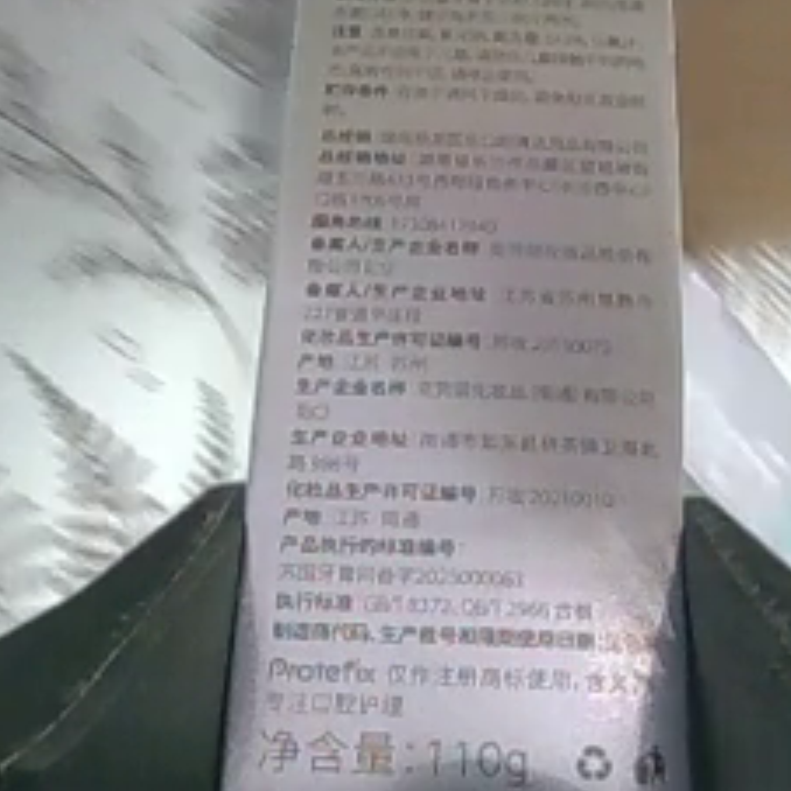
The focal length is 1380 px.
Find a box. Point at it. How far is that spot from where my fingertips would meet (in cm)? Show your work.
Where the fingertips would meet: pixel (460, 522), depth ≈ 14.9 cm
Box: pixel (456, 677), depth ≈ 12.4 cm
Ahead = object depth - fingertip depth = 12.4 - 14.9 = -2.5 cm
Right of the fingertips ≈ 0.0 cm
Down from the fingertips ≈ 1.1 cm
Straight-line distance = sqrt(ahead^2 + right^2 + down^2) = sqrt((-2.5)^2 + 0.0^2 + 1.1^2) = 2.7 cm
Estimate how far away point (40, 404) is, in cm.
26.4
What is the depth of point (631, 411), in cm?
13.5
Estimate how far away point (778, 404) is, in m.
0.356
